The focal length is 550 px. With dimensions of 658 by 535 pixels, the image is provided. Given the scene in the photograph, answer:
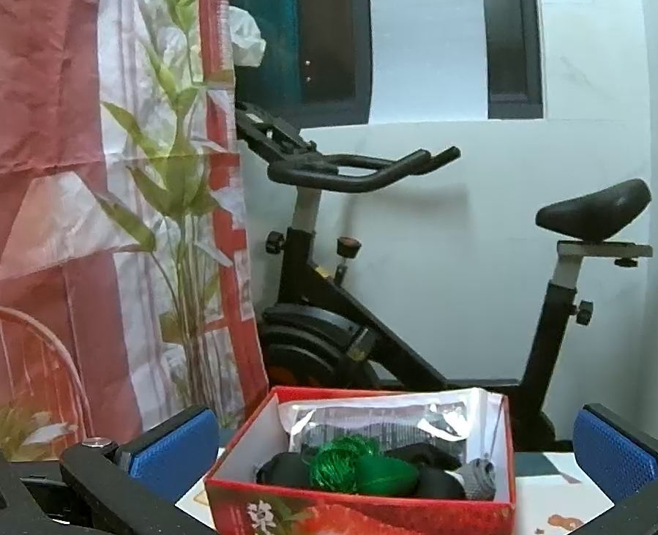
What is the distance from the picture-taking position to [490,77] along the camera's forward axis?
1372 millimetres

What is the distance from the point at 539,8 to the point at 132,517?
1.403 m

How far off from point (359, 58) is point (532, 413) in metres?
1.057

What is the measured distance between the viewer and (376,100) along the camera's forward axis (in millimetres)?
1494

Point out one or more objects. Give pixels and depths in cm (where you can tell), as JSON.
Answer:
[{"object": "green tinsel ball", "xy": [342, 464], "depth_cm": 56.3}, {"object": "clear plastic packet", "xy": [386, 420]}, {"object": "red box", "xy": [364, 521], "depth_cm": 46.4}]

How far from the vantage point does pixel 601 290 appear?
4.141 feet

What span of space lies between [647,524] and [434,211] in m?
1.335

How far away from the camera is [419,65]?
1.431m

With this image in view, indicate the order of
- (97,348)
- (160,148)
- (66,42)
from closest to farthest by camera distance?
1. (66,42)
2. (97,348)
3. (160,148)

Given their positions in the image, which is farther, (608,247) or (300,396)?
(608,247)

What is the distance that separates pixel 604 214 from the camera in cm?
89.9

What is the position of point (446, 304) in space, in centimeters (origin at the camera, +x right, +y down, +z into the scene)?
(30.2, 9.7, 139.3)

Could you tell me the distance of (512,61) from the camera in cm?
134.1

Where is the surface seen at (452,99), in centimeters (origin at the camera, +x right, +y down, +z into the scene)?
(32.7, -45.9, 141.1)

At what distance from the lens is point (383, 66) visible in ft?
4.822

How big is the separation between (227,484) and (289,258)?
0.758 meters

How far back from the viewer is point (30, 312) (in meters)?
0.621

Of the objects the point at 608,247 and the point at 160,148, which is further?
the point at 608,247
